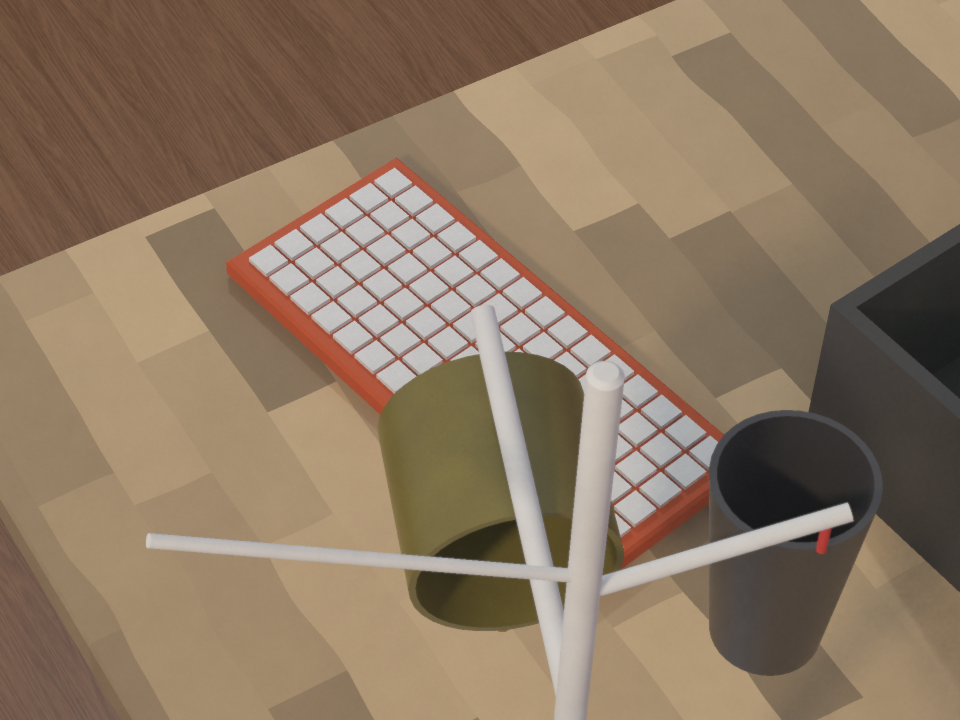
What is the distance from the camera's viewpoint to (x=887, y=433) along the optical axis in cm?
132.2

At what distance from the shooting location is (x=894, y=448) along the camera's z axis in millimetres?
1323

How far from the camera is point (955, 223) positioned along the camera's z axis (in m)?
1.509

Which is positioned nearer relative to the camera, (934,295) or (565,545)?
(565,545)

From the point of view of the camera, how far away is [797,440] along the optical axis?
969 mm

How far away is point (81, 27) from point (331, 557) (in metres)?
1.696

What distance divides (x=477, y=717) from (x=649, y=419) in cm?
20.7

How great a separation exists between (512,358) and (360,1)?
149.3 cm

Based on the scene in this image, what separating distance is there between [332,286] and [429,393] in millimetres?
392

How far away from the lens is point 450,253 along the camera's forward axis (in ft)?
4.791

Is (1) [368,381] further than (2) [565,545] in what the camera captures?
Yes

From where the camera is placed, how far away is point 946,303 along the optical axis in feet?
4.521

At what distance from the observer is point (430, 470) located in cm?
104.1

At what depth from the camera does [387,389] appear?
139.9 cm

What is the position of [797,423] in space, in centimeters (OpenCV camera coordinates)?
(12.1, 2.4, 96.2)

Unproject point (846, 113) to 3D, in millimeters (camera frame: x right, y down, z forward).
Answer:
(228, -153, 1565)

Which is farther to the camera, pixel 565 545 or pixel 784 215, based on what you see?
pixel 784 215

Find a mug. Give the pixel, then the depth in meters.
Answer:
(472, 485), 1.026 meters
